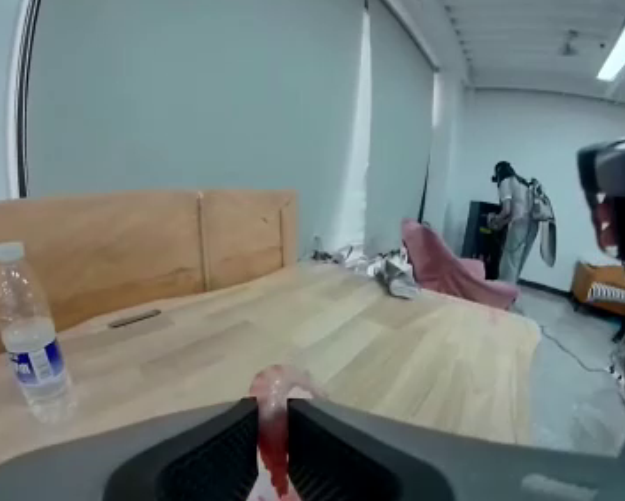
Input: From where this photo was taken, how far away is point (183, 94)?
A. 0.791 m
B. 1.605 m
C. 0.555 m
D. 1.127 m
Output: A.
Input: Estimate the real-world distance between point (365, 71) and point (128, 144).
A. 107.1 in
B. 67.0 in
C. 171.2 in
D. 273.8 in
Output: B.
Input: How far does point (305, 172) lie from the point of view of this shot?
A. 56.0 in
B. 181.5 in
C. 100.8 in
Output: A.
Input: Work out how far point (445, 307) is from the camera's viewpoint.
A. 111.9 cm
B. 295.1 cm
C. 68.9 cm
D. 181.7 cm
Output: C.
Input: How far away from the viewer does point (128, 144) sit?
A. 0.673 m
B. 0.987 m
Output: A.
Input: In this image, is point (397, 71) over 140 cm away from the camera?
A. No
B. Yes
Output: B.
